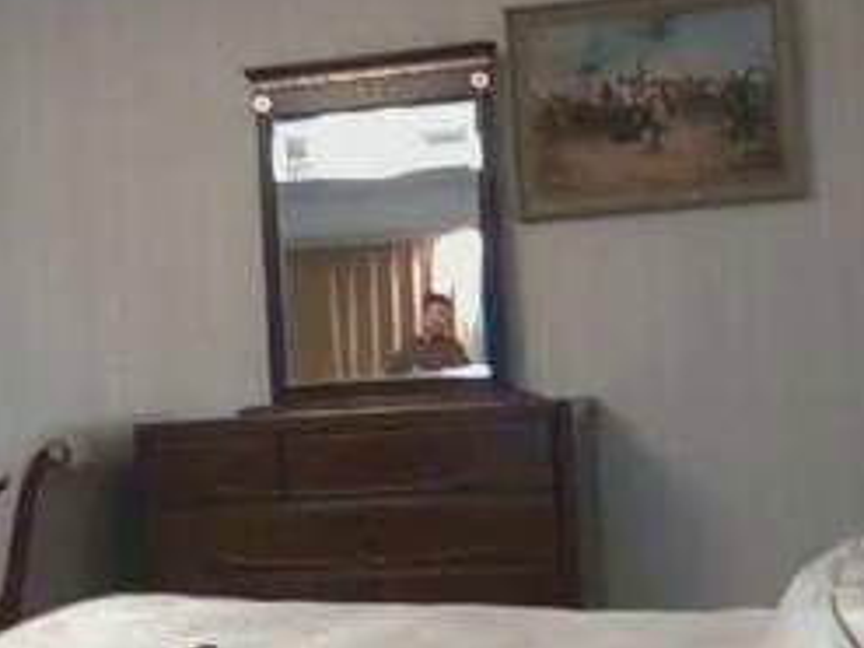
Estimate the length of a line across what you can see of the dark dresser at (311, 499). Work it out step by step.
Real span ≈ 114.3 cm
Edge pixels: (145, 499), (585, 499)
Apparent span = 585 − 145 = 440 px
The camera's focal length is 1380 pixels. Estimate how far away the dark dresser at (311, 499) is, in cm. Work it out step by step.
Distance = focal length × real span ÷ apparent span = 1380 × 114.3 ÷ 440 = 358.5 cm
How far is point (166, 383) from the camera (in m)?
4.074
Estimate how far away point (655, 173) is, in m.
3.784
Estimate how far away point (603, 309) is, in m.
3.814
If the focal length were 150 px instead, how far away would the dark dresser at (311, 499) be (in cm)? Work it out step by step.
Distance = focal length × real span ÷ apparent span = 150 × 114.3 ÷ 440 = 39.0 cm
